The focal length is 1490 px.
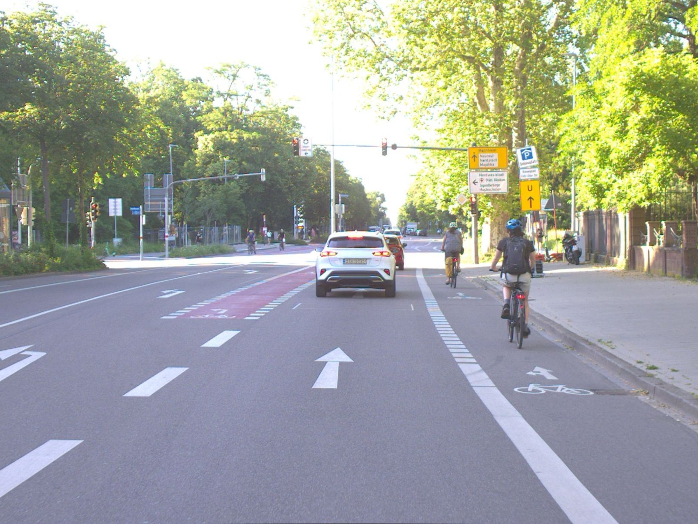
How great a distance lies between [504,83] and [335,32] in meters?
9.39

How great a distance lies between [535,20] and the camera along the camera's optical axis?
6667cm

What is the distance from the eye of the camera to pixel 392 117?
72.0 metres

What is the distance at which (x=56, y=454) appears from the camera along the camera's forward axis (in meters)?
10.4

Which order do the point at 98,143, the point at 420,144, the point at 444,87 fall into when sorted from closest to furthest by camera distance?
the point at 98,143 → the point at 420,144 → the point at 444,87

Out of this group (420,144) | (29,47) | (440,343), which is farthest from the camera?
(420,144)

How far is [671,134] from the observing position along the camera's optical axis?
42.9 meters

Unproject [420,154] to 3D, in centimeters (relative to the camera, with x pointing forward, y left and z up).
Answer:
(7369, -354, 524)

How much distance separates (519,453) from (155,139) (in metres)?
57.5

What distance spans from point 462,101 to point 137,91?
20.6 m

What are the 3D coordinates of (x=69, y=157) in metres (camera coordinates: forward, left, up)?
(63.54, 11.92, 4.40)

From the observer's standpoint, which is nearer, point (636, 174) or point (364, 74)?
point (636, 174)

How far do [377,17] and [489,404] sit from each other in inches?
2507

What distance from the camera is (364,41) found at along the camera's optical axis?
228 ft

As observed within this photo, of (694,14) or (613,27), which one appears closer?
(694,14)

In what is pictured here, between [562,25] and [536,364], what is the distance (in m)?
51.2

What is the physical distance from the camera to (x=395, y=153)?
229ft

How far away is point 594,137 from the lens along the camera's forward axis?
52563 mm

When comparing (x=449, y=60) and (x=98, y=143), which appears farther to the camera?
(x=449, y=60)

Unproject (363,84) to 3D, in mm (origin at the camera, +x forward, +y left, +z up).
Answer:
(71895, -691, 8479)

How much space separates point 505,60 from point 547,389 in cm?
5904

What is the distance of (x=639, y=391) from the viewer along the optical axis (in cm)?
1551

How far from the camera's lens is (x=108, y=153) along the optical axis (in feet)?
199
